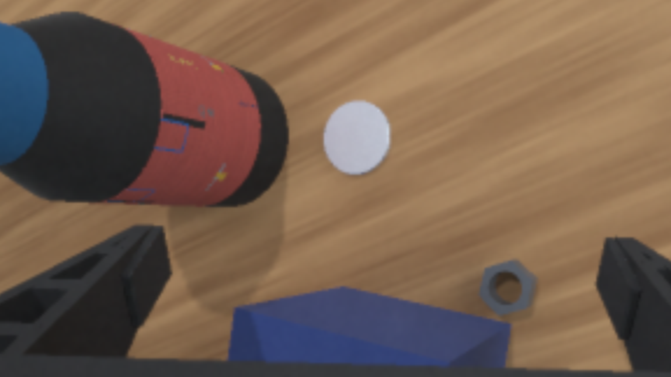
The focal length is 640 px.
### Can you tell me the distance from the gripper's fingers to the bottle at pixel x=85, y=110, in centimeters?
Approximately 7.1 cm.

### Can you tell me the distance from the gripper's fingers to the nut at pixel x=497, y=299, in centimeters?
Approximately 5.5 cm.

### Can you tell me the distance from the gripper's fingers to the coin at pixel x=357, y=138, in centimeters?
Approximately 7.1 cm.

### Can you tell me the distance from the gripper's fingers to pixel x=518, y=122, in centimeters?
Approximately 6.7 cm.

